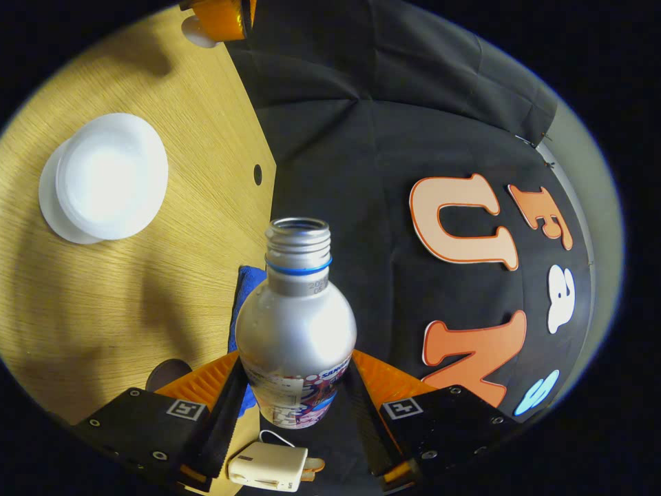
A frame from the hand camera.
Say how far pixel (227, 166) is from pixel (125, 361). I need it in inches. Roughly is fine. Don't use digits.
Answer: fifteen inches
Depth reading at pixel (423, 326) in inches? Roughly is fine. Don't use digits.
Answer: sixteen inches
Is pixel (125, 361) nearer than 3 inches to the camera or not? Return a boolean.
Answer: false
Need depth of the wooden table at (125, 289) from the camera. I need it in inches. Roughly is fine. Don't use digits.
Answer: six inches
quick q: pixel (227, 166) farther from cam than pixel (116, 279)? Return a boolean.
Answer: true
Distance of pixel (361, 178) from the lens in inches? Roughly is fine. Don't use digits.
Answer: twenty-two inches
